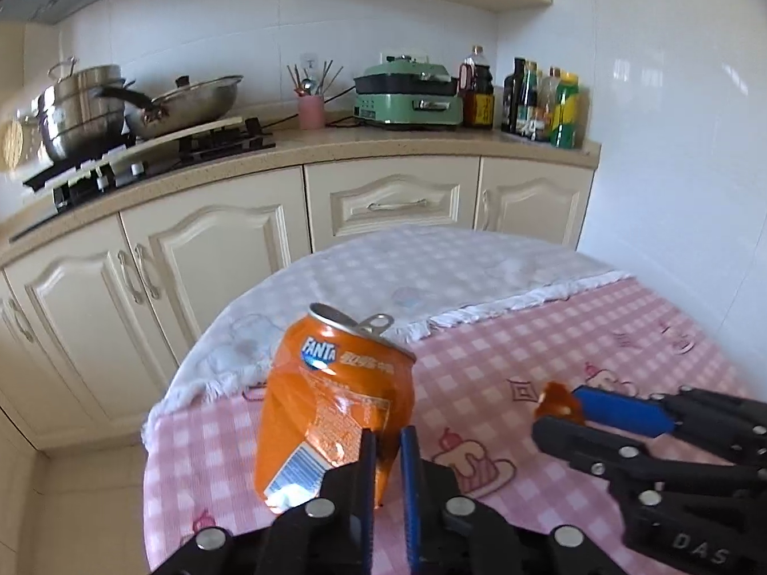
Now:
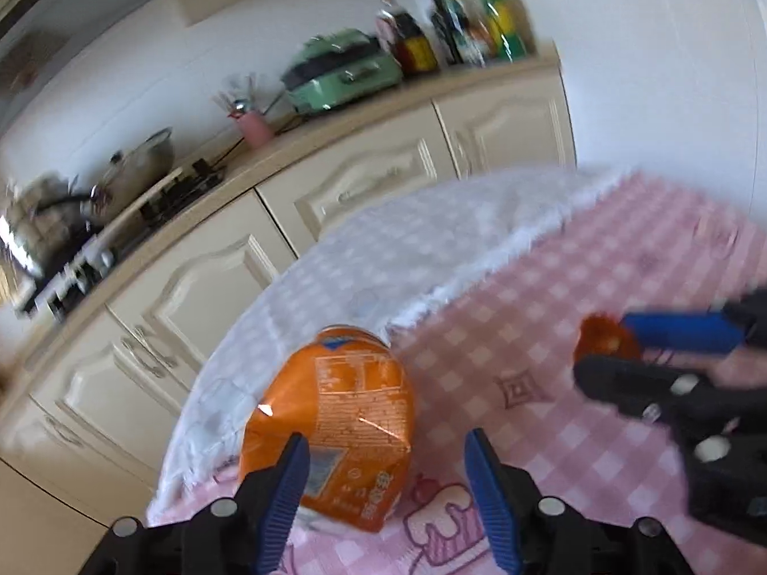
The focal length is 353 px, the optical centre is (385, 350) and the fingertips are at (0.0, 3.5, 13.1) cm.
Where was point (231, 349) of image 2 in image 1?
[270, 294]
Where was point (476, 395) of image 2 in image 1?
[493, 387]
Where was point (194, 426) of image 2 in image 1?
[222, 346]
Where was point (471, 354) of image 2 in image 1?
[490, 360]
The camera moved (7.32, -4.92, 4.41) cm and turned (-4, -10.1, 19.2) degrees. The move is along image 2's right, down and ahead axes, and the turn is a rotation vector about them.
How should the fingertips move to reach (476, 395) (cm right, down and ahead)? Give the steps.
Same point in image 1: (493, 387)
Lens distortion: small
With the camera's turn undone = (493, 387) rotated by (4, 10.1, -19.2) degrees = (567, 313)
Disparity in x = 567 - 476 = 91 px
Pixels from centre = 567 - 385 = 182 px
Depth = (focal length · move right - pixels from centre · move ahead) / disparity = (353 · 7.32 - 182 · 4.41) / 91 = (2583.96 - 802.62) / 91 = 1781.34 / 91 = 19.6 cm
Right of the camera ≈ 5.2 cm
Down from the camera ≈ 2.6 cm
From the fingertips = (right, down, depth) - fingertips = (5.2, 2.6, 19.6) - (0.0, 3.5, 13.1) = (5.2, -0.9, 6.5) cm
Would the fingertips close on that exact spot? no
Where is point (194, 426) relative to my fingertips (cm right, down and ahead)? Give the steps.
Same point in image 1: (222, 346)
Lens distortion: too large to triangulate
Depth ≈ 25.9 cm
Right of the camera ≈ -16.0 cm
Down from the camera ≈ 6.4 cm
From the fingertips = (right, down, depth) - fingertips = (-16.0, 6.4, 25.9) - (0.0, 3.5, 13.1) = (-16.0, 2.9, 12.8) cm
Would the fingertips close on that exact spot? no
